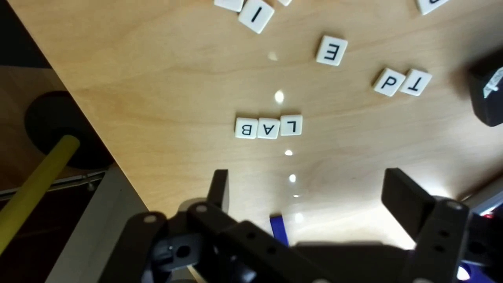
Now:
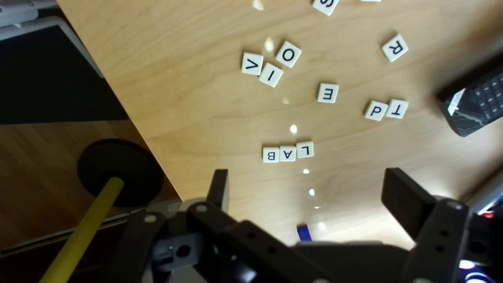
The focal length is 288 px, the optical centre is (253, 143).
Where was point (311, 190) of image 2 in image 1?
[292, 175]
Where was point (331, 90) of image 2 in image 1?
[336, 47]
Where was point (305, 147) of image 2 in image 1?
[292, 123]
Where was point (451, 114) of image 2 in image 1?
[485, 95]
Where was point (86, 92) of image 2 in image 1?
hidden
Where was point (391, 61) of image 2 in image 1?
[423, 13]
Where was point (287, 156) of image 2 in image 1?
[266, 132]
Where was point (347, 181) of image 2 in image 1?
[336, 168]
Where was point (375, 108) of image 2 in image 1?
[389, 79]
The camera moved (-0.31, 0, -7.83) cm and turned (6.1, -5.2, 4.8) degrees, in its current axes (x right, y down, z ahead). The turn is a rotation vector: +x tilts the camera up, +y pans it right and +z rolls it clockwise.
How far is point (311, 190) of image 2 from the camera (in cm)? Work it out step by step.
Same point in image 1: (292, 175)
Lens distortion: small
Corrected for the turn = (292, 175) rotated by (-6.1, 5.2, -4.8) degrees = (324, 203)
Shift in x = 324 - 311 = 13 px
Pixels from centre = 324 - 253 = 71 px
Depth = (focal length * move right - pixels from centre * move ahead) / shift = (288 * (-0.31) - 71 * (-7.83)) / 13 = (-89.28 - (-555.93)) / 13 = 466.65 / 13 = 35.9 cm
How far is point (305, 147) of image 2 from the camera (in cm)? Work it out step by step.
Same point in image 1: (292, 123)
Lens distortion: small
Corrected for the turn = (292, 123) rotated by (-6.1, 5.2, -4.8) degrees = (318, 149)
Shift in x = 318 - 305 = 13 px
Pixels from centre = 318 - 253 = 65 px
Depth = (focal length * move right - pixels from centre * move ahead) / shift = (288 * (-0.31) - 65 * (-7.83)) / 13 = (-89.28 - (-508.95)) / 13 = 419.67 / 13 = 32.3 cm
